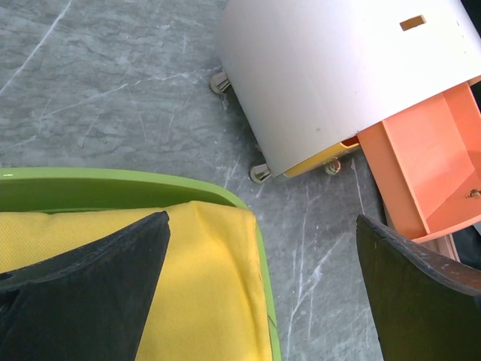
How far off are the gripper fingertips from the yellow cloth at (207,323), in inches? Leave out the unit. 5.9
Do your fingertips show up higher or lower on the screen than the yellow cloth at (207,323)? higher
